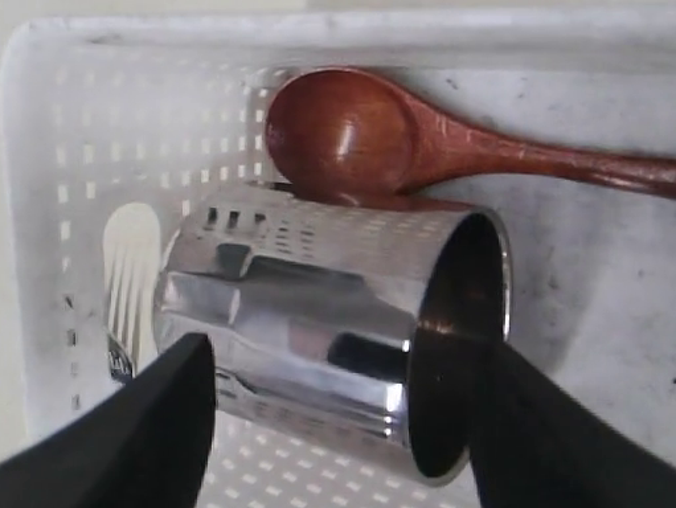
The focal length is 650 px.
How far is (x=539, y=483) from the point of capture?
8.4 centimetres

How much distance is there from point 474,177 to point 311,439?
81mm

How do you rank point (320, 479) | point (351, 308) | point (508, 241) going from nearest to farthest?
1. point (351, 308)
2. point (508, 241)
3. point (320, 479)

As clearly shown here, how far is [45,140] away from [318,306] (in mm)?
75

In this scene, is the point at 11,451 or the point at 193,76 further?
the point at 11,451

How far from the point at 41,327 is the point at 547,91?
0.458 ft

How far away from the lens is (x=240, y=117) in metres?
0.198

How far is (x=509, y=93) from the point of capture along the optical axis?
0.171 meters

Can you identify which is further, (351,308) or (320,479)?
(320,479)

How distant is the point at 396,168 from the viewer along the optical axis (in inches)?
6.91

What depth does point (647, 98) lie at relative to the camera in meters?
0.154

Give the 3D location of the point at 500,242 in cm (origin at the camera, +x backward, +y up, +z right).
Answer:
(-16.7, 0.3, 4.1)

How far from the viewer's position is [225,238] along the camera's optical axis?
0.160 m

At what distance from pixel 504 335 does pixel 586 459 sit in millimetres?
99

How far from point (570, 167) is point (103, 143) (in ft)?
0.377

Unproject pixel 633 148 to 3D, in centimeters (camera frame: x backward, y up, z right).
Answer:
(-15.8, 2.5, 7.1)

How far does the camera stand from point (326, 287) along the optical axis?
0.142 meters

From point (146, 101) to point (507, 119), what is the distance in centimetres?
9.5

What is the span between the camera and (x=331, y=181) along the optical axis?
18.4 cm

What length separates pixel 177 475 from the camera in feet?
0.310

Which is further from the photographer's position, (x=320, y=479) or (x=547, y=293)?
(x=320, y=479)

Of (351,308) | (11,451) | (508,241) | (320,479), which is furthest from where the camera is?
(11,451)

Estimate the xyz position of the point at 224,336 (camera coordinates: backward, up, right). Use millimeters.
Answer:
(-153, -19, -27)
